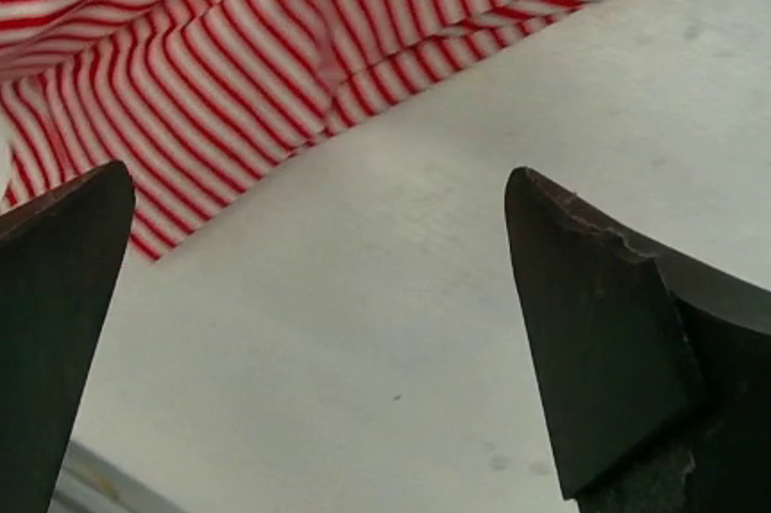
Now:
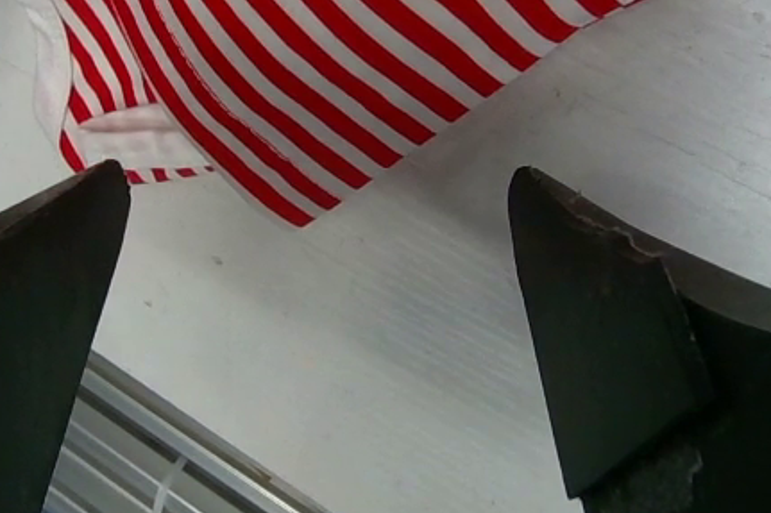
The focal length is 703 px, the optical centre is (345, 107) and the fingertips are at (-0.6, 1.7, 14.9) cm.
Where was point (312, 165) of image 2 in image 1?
[161, 221]
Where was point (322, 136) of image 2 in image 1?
[166, 203]
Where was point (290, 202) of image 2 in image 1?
[149, 244]
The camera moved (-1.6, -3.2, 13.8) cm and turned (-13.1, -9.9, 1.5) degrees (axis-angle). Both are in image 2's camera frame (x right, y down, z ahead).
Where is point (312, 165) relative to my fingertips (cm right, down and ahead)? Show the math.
Same point in image 1: (161, 221)
Lens distortion: small
Corrected for the turn = (161, 221) rotated by (13.1, 9.9, -1.5) degrees = (289, 61)
Parallax in y = 61 − 165 = -104 px
Pixels from centre = 61 − 107 = -46 px
Depth = (focal length × move down − pixels from centre × move ahead) ÷ parallax = (703 × (-3.2) − (-46) × 13.8) ÷ (-104) = (-2249.6 − (-634.8)) ÷ (-104) = -1614.8 ÷ (-104) = 15.5 cm
Right of the camera = (x − centre x) × depth ÷ focal length = (312 − 345) × 15.5 ÷ 703 = -0.7 cm
Down from the camera = (y − centre y) × depth ÷ focal length = (165 − 107) × 15.5 ÷ 703 = 1.3 cm
From the fingertips = (right, down, depth) − fingertips = (-0.7, 1.3, 15.5) − (-0.6, 1.7, 14.9) = (-0.1, -0.4, 0.6) cm
Between the fingers? maybe
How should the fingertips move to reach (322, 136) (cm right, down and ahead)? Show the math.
Same point in image 1: (166, 203)
Lens distortion: small
Corrected for the turn = (166, 203) rotated by (13.1, 9.9, -1.5) degrees = (293, 44)
Parallax in y = 44 − 136 = -92 px
Pixels from centre = 44 − 107 = -63 px
Depth = (focal length × move down − pixels from centre × move ahead) ÷ parallax = (703 × (-3.2) − (-63) × 13.8) ÷ (-92) = (-2249.6 − (-869.4)) ÷ (-92) = -1380.2 ÷ (-92) = 15.0 cm
Right of the camera = (x − centre x) × depth ÷ focal length = (322 − 345) × 15.0 ÷ 703 = -0.5 cm
Down from the camera = (y − centre y) × depth ÷ focal length = (136 − 107) × 15.0 ÷ 703 = 0.6 cm
From the fingertips = (right, down, depth) − fingertips = (-0.5, 0.6, 15.0) − (-0.6, 1.7, 14.9) = (0.1, -1.1, 0.1) cm
Between the fingers? maybe
